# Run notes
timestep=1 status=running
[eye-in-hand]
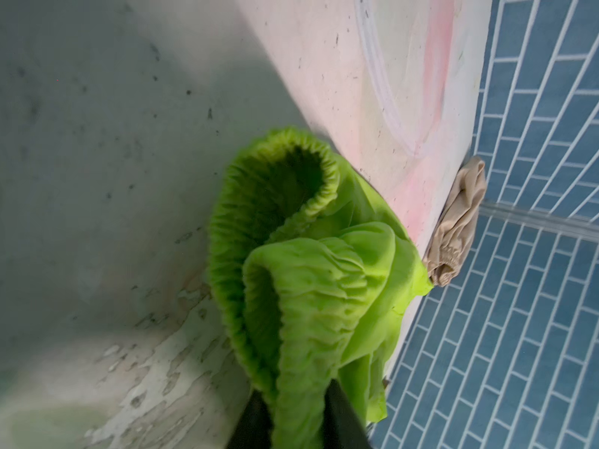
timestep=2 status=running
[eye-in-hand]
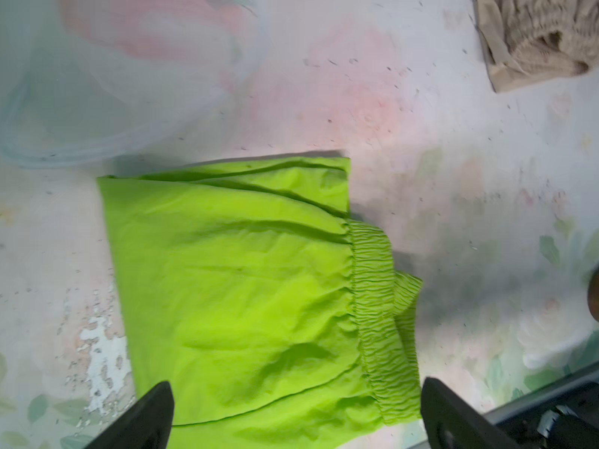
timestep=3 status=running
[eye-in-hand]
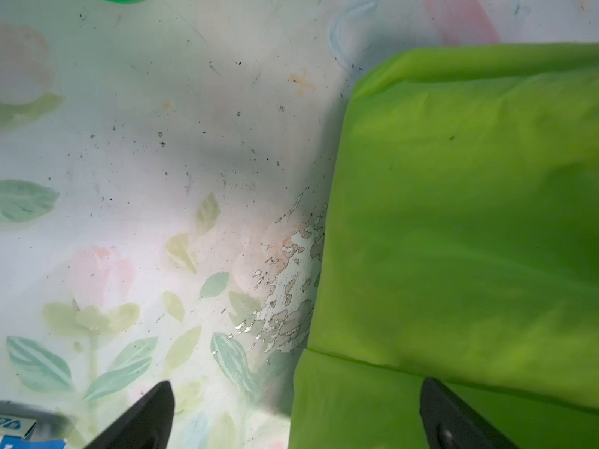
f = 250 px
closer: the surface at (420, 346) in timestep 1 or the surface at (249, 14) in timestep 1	The surface at (249, 14) in timestep 1
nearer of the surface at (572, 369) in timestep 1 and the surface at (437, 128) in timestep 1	The surface at (437, 128) in timestep 1
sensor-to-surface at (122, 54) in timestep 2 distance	9.8 inches
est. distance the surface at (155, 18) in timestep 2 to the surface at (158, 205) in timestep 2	6.7 inches
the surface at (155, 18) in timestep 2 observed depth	10.0 inches
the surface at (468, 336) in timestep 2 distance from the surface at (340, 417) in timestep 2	8.4 inches
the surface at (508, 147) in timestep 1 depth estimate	24.8 inches
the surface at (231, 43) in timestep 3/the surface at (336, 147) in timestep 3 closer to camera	The surface at (231, 43) in timestep 3
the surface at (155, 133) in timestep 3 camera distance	7.4 inches
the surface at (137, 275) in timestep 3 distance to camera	7.2 inches
